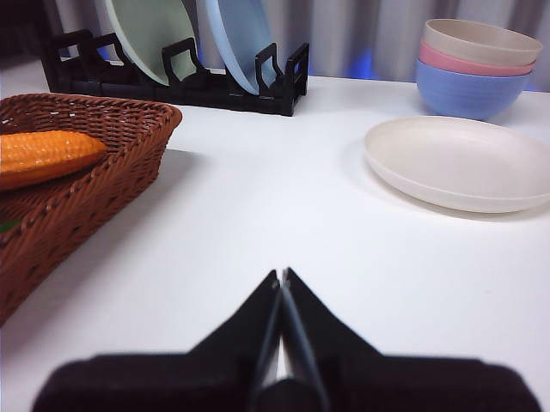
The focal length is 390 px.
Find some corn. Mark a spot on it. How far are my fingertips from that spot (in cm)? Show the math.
Where the fingertips would meet: pixel (281, 279), depth ≈ 13.4 cm
Corn: pixel (47, 154), depth ≈ 34.1 cm
Ahead = object depth − fingertip depth = 34.1 − 13.4 = 20.7 cm
Right of the fingertips ≈ -20.5 cm
Down from the fingertips ≈ -7.0 cm
Distance = √(ahead² + right² + down²) = √(20.7² + (-20.5)² + (-7.0)²) = 30.0 cm
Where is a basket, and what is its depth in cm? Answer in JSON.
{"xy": [95, 184], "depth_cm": 27.2}
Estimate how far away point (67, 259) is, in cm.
29.8
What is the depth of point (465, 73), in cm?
49.0
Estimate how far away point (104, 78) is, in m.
0.651
